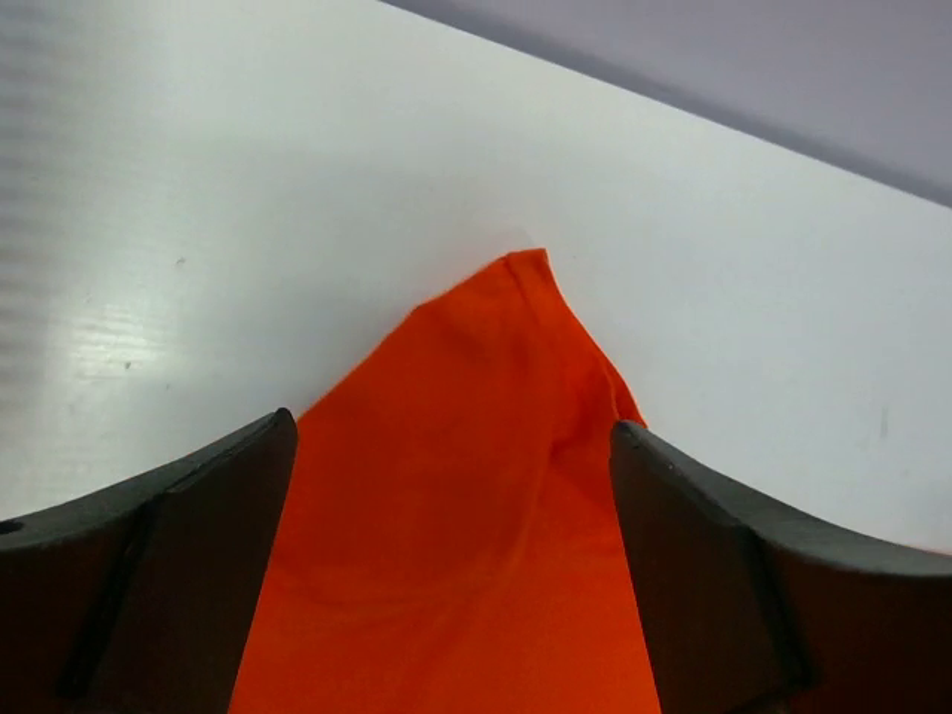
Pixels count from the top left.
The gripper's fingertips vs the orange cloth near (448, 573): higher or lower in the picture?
Higher.

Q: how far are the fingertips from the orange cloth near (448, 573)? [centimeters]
Approximately 14.8 cm.

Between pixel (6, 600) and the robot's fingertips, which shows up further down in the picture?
Pixel (6, 600).

